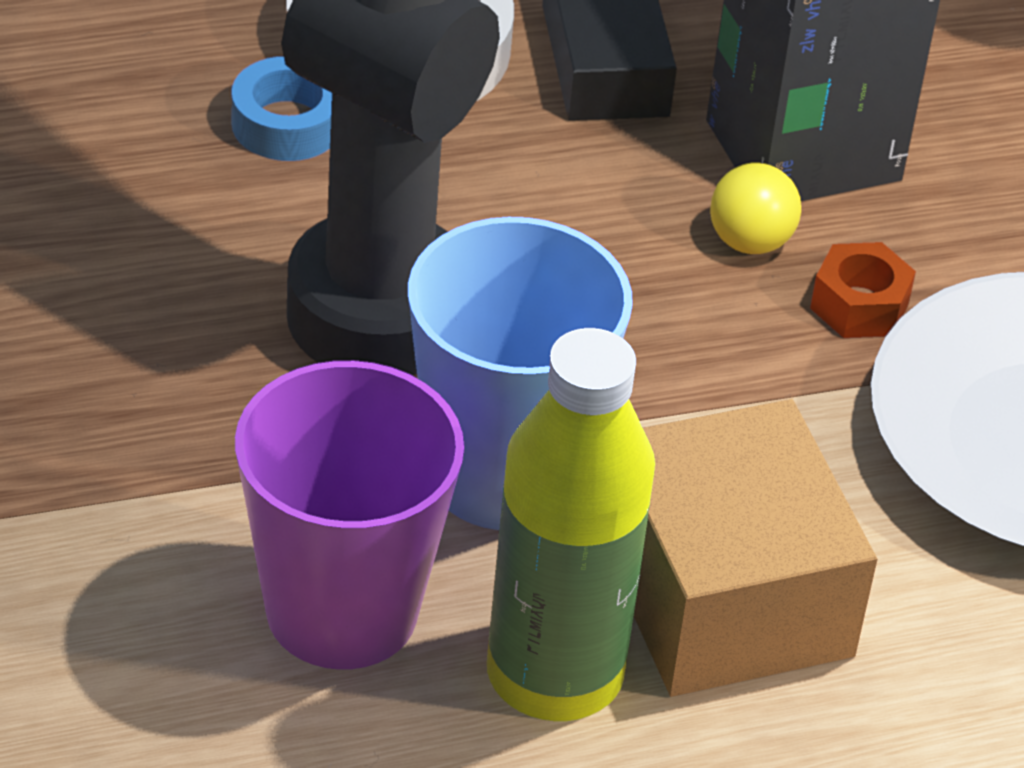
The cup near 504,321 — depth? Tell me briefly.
Around 1.29 m.

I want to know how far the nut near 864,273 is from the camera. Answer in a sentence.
I'd say 1.39 m.

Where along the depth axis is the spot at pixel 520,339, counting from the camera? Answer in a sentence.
The spot at pixel 520,339 sits about 1.29 m away.

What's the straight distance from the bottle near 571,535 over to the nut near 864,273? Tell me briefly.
Straight line: 0.30 m.

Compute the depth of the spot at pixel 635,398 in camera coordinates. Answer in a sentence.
The depth is 1.34 m.

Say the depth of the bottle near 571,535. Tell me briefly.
About 1.14 m from the camera.

